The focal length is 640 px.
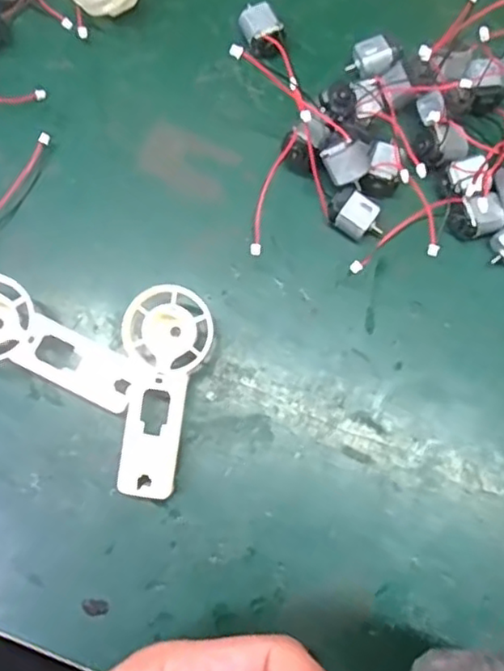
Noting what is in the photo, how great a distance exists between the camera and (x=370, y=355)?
1.018 ft

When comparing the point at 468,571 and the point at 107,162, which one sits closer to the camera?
the point at 468,571

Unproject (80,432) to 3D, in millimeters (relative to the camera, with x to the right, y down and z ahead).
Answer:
(-82, 46, 306)

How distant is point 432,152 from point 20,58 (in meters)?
0.23

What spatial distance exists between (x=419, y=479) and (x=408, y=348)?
0.06 metres

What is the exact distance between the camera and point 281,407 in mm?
306

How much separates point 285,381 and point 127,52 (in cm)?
19.8

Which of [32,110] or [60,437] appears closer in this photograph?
[60,437]

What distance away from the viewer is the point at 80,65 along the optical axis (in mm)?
345

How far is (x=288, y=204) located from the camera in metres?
0.33

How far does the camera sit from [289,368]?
1.021 feet

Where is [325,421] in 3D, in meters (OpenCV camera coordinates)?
(0.035, 0.041, 0.305)

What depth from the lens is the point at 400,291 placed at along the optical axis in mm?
317

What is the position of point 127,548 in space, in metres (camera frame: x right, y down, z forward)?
(-0.057, 0.098, 0.295)

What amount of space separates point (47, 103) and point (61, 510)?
21.0 centimetres

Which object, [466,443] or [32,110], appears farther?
[32,110]

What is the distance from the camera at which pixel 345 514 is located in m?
0.29

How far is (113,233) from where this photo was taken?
1.074ft

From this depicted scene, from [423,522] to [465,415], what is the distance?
54 millimetres

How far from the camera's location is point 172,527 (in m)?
0.30

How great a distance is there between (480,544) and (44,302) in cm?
23.9
